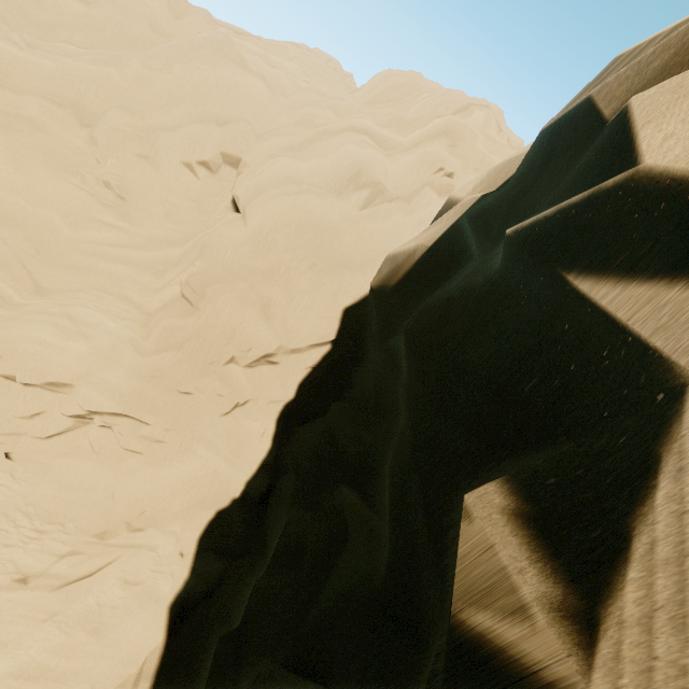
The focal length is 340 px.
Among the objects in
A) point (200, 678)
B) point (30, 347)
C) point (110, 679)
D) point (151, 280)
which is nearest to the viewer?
point (200, 678)

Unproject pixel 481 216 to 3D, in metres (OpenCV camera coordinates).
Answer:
(1.37, -1.27, 3.43)

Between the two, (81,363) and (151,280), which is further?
(151,280)

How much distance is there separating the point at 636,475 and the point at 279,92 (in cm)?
1471

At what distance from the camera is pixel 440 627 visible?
1668 mm

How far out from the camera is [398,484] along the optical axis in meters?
3.08

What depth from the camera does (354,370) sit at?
10914 millimetres

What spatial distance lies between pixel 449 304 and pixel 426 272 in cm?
272

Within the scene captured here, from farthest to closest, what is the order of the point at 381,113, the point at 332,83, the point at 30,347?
the point at 332,83, the point at 381,113, the point at 30,347

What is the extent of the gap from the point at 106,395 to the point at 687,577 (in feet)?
33.9

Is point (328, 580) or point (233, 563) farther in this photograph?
point (233, 563)

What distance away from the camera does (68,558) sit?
8312 mm

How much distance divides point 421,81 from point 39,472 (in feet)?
59.9

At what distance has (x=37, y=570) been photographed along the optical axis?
799 centimetres

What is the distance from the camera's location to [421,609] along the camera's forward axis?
202cm

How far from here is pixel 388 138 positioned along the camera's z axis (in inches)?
425

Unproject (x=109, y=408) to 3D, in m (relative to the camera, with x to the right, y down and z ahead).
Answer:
(-5.86, 1.59, 8.58)

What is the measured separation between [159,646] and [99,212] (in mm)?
11922

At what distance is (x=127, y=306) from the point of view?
10.2 meters

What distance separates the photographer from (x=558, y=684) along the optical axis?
0.81 metres

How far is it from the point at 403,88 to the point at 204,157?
779cm

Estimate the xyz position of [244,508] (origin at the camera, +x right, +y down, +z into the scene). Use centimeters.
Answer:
(-280, 461, 968)

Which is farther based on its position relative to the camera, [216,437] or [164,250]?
[164,250]
